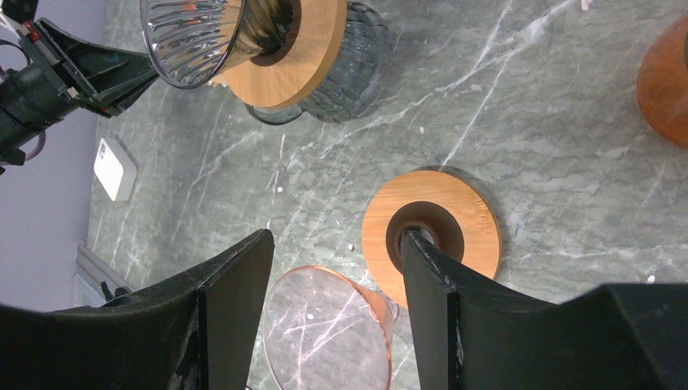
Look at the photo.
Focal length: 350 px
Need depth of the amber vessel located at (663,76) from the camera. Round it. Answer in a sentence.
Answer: In this image, the depth of the amber vessel located at (663,76) is roughly 21 cm.
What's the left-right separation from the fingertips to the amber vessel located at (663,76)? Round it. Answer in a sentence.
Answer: The horizontal offset in the image from the tool tip to the amber vessel located at (663,76) is 19 cm right.
